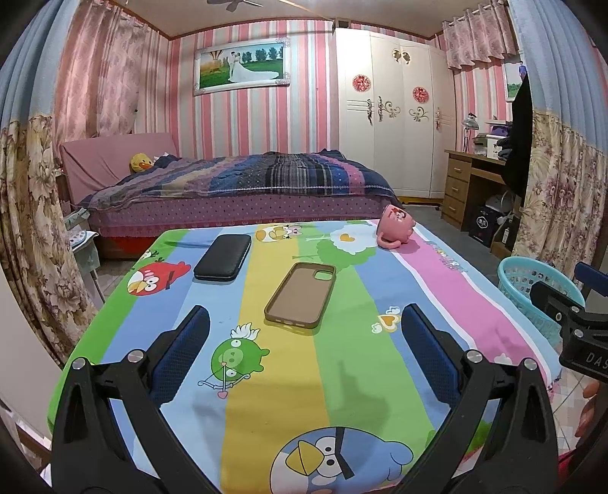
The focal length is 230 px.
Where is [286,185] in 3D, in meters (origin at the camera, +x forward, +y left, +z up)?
(1.198, 0.091, 0.291)

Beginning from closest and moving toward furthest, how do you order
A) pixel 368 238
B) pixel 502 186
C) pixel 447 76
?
pixel 368 238
pixel 502 186
pixel 447 76

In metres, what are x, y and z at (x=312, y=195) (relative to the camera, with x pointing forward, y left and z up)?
(1.204, -0.045, 0.239)

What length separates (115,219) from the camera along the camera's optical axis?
118.2 cm

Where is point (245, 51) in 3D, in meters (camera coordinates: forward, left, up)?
(2.329, 0.790, 2.567)

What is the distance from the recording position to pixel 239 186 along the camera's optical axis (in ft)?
3.93

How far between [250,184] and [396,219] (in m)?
0.91

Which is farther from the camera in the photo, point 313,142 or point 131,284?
point 313,142

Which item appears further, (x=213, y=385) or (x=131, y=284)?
(x=131, y=284)

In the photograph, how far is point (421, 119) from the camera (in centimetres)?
227.8

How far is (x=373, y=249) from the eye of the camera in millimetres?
480

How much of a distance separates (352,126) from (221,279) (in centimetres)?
244.5

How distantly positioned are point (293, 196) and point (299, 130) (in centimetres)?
208.1

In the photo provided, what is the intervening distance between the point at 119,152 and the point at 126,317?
2289 millimetres

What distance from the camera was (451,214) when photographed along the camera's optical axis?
2023 mm

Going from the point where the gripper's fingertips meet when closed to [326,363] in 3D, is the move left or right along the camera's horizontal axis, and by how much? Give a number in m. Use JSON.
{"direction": "right", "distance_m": 0.025}

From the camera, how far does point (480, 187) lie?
1684mm

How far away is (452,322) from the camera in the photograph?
0.27m

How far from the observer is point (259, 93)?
263.0 centimetres

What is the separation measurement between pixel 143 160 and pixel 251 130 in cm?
149.4

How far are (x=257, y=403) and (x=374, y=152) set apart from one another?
2.68 metres

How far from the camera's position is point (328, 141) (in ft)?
9.68

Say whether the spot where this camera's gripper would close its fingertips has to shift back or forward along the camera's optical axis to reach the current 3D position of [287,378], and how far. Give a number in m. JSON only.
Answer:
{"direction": "forward", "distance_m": 0.085}

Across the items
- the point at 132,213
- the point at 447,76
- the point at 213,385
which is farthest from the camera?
the point at 447,76

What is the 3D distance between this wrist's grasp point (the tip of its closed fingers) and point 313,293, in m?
0.22

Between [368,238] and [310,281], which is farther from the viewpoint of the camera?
[368,238]

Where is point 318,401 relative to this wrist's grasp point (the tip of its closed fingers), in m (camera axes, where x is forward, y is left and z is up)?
(0.058, -0.014, -0.120)
